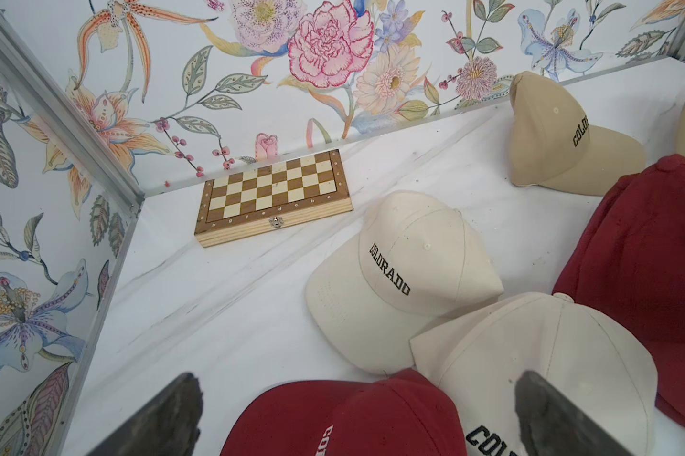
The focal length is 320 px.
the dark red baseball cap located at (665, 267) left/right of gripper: Right.
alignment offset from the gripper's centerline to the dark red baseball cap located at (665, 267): Right by 27.7 centimeters, then down by 8.7 centimeters.
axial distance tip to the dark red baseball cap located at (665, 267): 17.4 centimeters.
